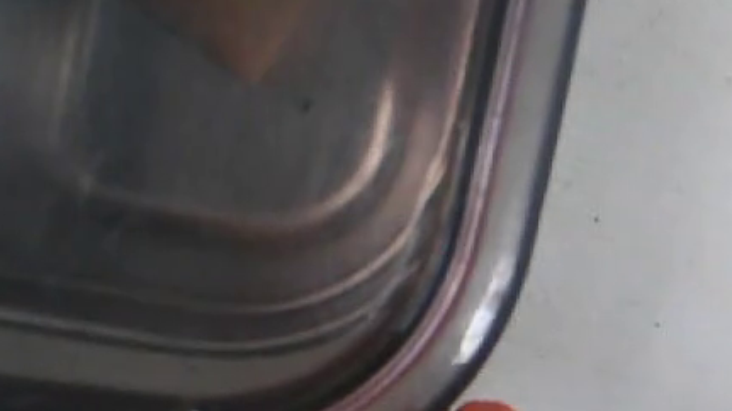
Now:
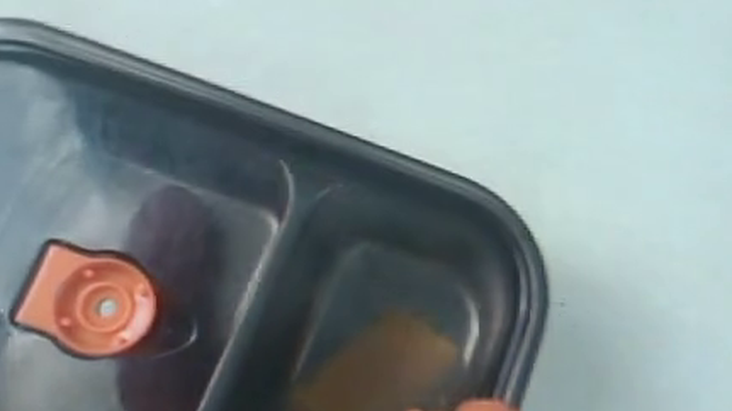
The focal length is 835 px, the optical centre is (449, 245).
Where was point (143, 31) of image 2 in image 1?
out of view
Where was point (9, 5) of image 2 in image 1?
out of view
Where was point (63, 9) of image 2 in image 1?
out of view
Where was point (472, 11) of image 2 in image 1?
out of view
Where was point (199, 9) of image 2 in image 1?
out of view
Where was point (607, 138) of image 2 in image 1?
out of view
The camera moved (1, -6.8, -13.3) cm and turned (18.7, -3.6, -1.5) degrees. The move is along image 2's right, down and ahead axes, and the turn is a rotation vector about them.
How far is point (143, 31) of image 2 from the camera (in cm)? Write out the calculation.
Match in image 1: out of view, so can't triangulate
Depth ≈ 34.7 cm
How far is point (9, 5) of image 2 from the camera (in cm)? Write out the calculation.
Match in image 1: out of view, so can't triangulate
Depth ≈ 34.7 cm
